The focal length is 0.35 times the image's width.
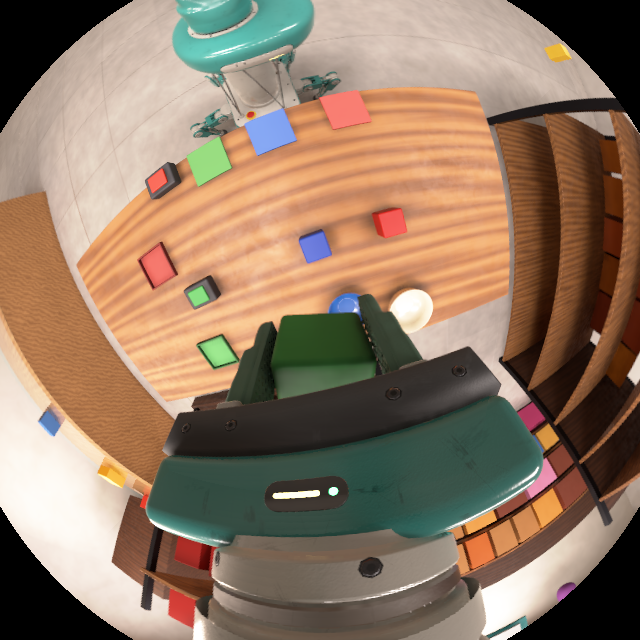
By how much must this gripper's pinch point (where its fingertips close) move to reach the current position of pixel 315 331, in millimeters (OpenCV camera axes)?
(-1, 6, -21)

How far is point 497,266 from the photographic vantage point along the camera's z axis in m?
0.516

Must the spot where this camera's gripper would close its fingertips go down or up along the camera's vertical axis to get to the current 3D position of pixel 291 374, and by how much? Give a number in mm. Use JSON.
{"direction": "down", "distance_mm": 27}

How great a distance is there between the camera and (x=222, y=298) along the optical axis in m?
0.530

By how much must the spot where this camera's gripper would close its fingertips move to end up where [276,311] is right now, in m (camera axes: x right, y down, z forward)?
(-0.109, -0.022, 0.404)

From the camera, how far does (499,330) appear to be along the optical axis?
161.7 centimetres

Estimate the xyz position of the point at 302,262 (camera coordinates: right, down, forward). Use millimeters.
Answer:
(-40, -132, 500)

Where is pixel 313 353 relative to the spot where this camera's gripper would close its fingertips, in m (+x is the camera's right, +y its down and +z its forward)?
(-0.002, 0.017, -0.040)

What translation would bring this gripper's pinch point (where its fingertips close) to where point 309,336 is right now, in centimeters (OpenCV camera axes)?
(-0.5, 0.9, -2.5)

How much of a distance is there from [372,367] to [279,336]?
0.056m

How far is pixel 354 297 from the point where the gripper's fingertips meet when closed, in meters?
0.397

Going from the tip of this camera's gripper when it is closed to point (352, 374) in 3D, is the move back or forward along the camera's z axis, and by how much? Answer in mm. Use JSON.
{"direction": "back", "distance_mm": 41}

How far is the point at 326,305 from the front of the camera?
0.556 meters

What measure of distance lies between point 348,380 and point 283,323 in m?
0.056

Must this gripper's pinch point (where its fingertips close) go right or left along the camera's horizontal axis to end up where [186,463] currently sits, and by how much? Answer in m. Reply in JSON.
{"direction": "left", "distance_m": 0.039}

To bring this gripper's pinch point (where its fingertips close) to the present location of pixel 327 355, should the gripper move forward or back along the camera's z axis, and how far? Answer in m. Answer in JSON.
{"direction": "back", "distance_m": 0.041}

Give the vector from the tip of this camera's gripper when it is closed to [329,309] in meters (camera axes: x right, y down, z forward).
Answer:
(0.023, -0.025, 0.359)

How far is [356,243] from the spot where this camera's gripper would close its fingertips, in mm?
383

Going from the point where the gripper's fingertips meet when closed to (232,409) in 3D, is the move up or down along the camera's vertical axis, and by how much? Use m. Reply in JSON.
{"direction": "down", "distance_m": 0.030}

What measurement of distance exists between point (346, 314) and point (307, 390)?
2.32 inches
